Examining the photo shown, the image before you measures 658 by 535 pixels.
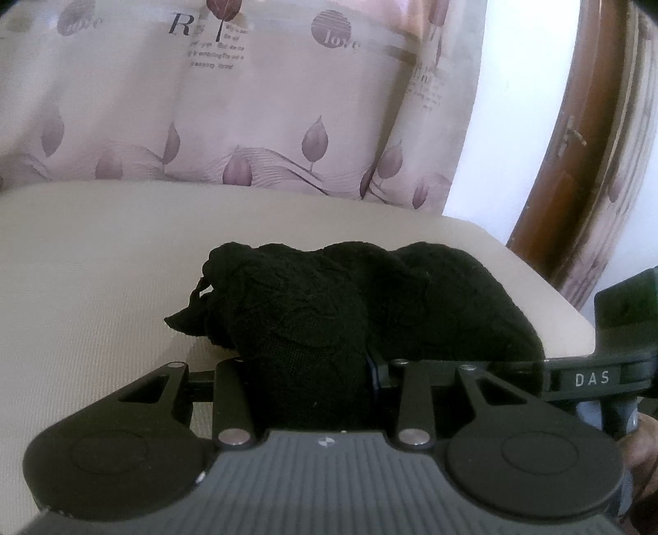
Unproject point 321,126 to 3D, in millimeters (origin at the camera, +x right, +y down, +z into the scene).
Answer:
(-5, -298, 560)

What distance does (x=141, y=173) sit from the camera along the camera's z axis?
0.483m

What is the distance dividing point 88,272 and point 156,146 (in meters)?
0.312

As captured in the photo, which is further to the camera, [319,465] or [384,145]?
[384,145]

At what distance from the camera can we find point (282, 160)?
1.900ft

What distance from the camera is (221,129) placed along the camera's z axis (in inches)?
19.48

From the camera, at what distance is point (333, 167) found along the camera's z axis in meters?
0.622

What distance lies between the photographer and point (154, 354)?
217mm

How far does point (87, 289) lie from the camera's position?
24.3 cm

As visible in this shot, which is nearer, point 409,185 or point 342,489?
point 342,489

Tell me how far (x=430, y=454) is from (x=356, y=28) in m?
0.646

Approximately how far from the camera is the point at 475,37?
491mm

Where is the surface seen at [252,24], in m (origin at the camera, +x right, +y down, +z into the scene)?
(-0.122, -0.430, 0.385)

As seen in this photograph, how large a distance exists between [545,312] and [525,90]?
0.649 m

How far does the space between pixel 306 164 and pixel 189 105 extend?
264 mm

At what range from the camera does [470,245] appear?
25.18 inches

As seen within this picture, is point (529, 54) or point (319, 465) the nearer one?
point (319, 465)
